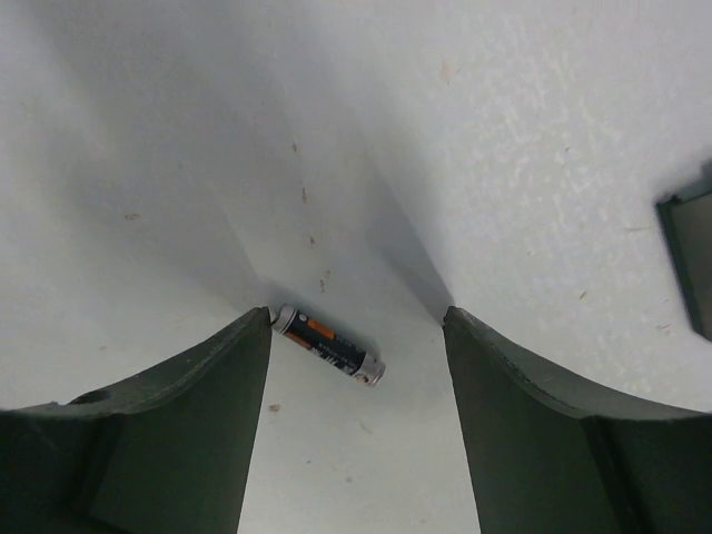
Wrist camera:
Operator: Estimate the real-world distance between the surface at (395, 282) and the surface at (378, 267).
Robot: Close to 0.8 centimetres.
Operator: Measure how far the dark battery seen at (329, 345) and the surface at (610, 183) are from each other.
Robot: 10.4 centimetres or so.
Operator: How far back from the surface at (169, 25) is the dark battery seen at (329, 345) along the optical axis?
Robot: by 3.2 centimetres
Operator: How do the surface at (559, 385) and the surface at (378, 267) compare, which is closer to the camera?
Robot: The surface at (559, 385) is in front.
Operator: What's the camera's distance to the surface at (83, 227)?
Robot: It's roughly 14.2 centimetres from the lens.
